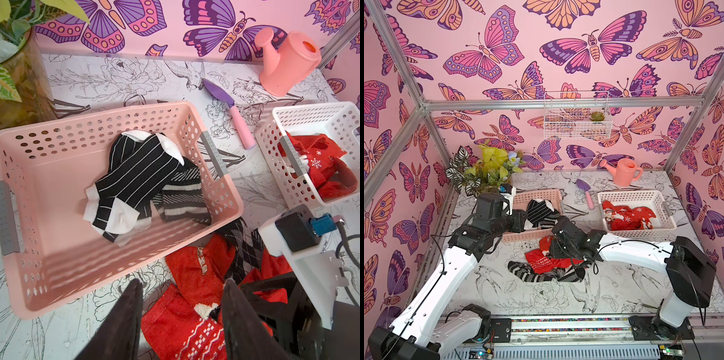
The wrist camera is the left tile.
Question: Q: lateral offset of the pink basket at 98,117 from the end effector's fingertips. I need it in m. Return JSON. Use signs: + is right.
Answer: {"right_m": -0.129}

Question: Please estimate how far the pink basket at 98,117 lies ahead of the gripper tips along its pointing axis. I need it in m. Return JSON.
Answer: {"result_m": 0.249}

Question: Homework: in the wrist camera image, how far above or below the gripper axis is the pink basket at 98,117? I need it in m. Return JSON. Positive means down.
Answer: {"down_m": -0.024}

